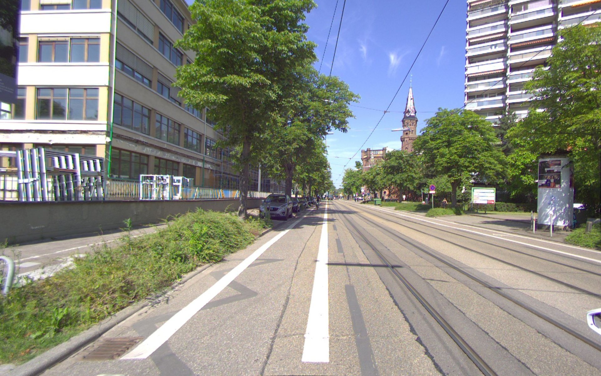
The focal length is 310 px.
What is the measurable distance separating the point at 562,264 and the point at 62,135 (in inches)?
1152

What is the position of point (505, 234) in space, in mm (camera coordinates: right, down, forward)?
(8690, 1798, 13188)

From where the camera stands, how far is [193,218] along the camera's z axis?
333 inches

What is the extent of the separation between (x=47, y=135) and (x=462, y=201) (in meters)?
43.5

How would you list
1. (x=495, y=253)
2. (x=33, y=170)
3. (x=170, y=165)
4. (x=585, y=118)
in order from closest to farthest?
(x=495, y=253) < (x=33, y=170) < (x=585, y=118) < (x=170, y=165)

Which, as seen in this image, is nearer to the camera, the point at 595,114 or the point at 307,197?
the point at 595,114

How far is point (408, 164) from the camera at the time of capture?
57509 mm

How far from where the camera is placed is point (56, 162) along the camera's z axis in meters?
10.8

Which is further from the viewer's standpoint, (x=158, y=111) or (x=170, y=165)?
(x=170, y=165)

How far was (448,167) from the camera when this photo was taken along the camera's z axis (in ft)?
97.5

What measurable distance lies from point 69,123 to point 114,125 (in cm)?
296

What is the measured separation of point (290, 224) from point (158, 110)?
892 inches

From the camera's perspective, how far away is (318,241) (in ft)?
30.3

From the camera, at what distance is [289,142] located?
70.9ft

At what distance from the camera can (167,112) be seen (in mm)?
31877

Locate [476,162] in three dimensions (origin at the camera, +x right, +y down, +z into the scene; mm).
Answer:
(16530, -2512, 29255)

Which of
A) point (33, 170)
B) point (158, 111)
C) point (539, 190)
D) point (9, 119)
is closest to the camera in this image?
point (33, 170)

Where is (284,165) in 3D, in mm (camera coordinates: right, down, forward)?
(-1560, -2024, 26217)

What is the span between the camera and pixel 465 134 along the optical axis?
28.3 meters

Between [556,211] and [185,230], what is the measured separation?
749 inches

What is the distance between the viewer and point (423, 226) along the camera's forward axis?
600 inches

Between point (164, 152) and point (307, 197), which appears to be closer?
point (164, 152)

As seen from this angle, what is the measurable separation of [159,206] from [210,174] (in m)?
31.7
